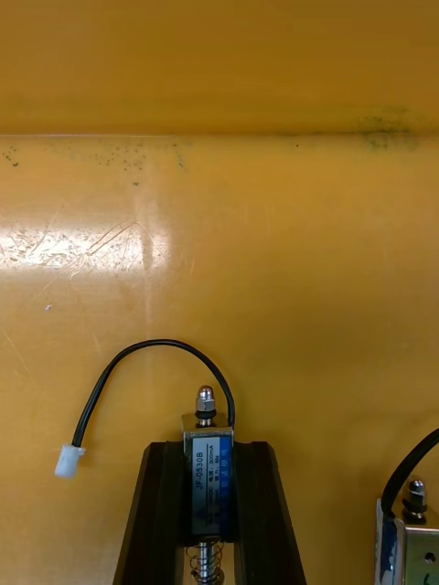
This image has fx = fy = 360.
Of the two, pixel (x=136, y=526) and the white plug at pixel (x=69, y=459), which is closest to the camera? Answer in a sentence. Pixel (x=136, y=526) is closer.
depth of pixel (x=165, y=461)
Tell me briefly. Close to 0.092 meters.
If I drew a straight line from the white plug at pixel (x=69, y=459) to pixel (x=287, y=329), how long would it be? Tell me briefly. roughly 0.077 meters
